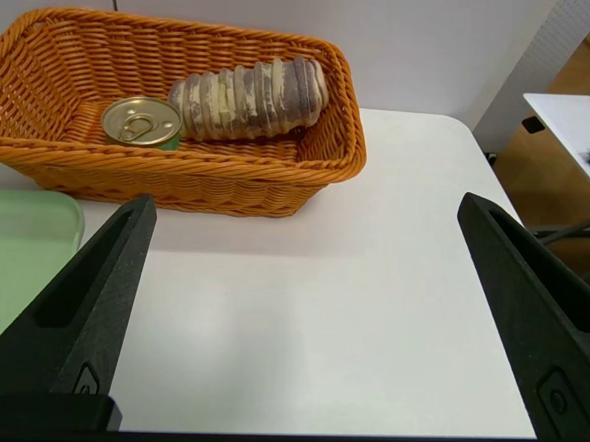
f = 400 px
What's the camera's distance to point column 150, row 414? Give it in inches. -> 9.5 in
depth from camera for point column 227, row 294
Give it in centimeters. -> 30.9 cm
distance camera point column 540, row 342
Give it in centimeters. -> 8.8 cm
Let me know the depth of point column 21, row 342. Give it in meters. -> 0.070 m
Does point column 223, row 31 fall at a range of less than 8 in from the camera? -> no
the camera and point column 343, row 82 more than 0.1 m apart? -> yes
